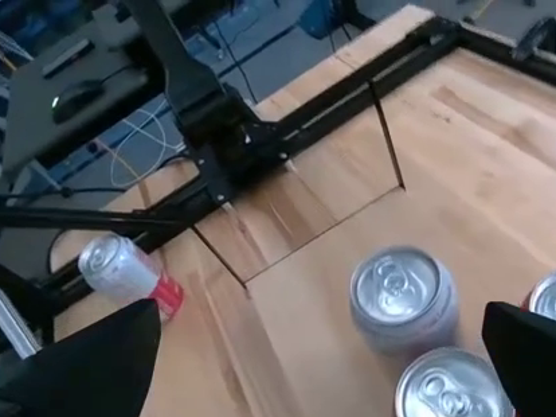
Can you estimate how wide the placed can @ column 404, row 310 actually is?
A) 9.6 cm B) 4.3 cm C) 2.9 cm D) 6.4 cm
D)
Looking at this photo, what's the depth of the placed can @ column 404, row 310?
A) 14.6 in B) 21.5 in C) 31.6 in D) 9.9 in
D)
